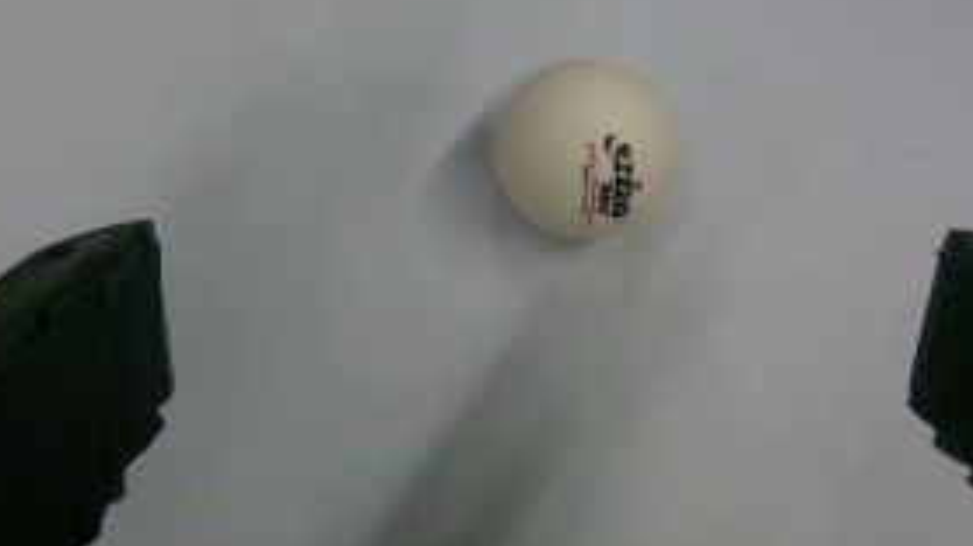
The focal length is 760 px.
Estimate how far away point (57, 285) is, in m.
0.070
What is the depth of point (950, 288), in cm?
7.9
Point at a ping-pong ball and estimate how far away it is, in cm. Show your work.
Location: (586, 127)
Edges: (495, 148), (673, 148)
Size in pixels = 673 − 495 = 178 px
True size ≈ 3.7 cm
Distance = focal length × true size ÷ size in pixels = 760 × 3.7 ÷ 178 = 15.8 cm
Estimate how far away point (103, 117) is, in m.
0.186
